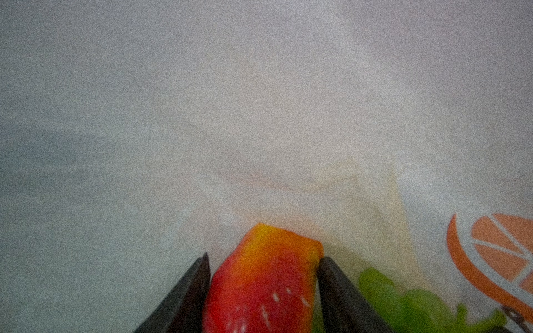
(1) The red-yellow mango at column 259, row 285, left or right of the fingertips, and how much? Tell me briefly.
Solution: 0.002m to the left or so.
